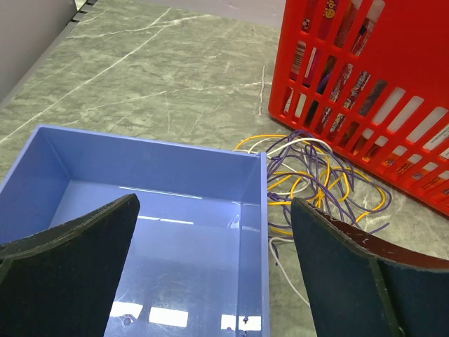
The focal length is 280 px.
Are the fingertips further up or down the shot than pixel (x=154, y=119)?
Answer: In the shot, the fingertips appear further down.
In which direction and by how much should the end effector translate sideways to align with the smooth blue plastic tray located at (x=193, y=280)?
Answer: Estimate: 17 mm to the left.
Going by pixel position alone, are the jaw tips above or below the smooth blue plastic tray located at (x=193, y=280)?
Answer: The jaw tips appear above the smooth blue plastic tray located at (x=193, y=280) in the photo.
